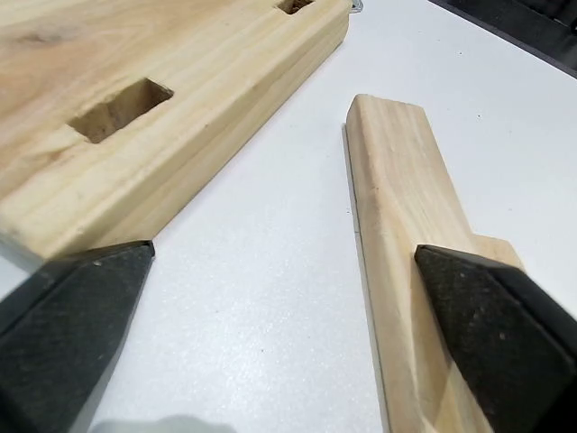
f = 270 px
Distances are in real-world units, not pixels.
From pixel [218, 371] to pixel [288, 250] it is 1.9 inches.
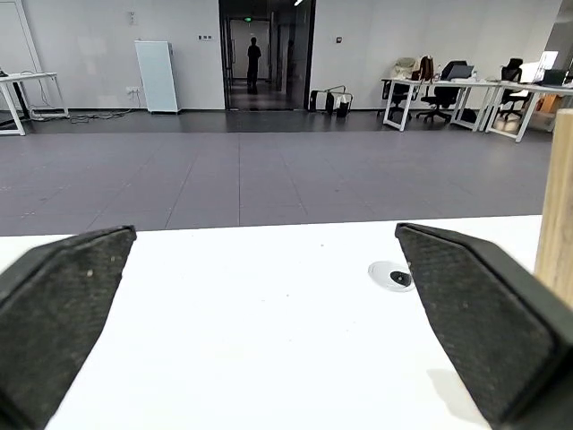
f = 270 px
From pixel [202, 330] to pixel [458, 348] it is 11.0 inches.
